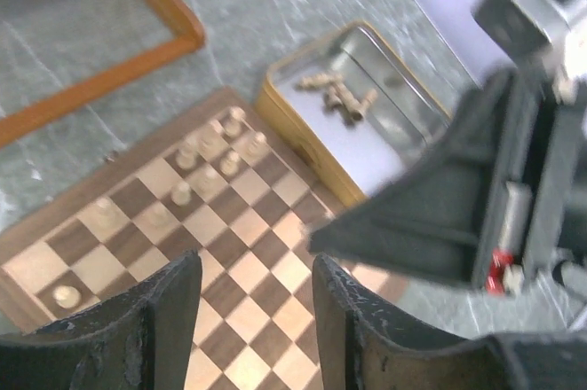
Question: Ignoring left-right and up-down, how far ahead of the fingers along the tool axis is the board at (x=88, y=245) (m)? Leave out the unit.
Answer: 0.097

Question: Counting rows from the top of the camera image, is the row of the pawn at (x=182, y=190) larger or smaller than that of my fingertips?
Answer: smaller

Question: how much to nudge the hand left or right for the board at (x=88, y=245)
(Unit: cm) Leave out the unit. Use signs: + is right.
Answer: -14.6

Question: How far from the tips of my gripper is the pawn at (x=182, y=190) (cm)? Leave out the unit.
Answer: 20.1

